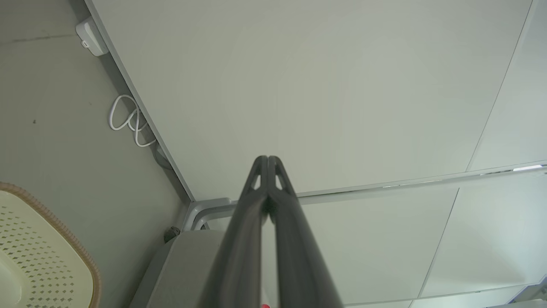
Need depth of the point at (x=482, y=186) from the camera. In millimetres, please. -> 861 mm
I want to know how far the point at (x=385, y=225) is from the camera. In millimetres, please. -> 1023 mm
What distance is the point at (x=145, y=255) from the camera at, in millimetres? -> 704 mm
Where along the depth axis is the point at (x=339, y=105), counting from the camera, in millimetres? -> 696 mm
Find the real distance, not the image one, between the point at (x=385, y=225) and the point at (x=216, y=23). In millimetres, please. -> 1112 mm
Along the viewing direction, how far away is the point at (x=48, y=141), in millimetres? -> 457 mm
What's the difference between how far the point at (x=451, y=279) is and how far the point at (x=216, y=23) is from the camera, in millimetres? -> 750 mm
